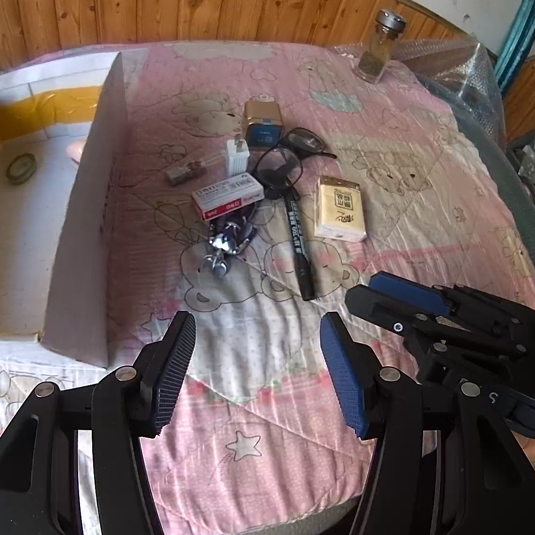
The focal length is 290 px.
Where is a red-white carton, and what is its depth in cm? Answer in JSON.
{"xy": [229, 197], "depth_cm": 28.6}
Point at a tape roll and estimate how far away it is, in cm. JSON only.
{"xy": [21, 168], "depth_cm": 27.9}
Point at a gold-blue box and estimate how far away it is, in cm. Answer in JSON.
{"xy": [262, 122], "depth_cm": 33.3}
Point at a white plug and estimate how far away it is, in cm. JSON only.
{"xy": [237, 155], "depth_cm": 30.2}
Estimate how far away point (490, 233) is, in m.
0.394
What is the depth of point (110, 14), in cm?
40.7
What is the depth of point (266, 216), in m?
0.317
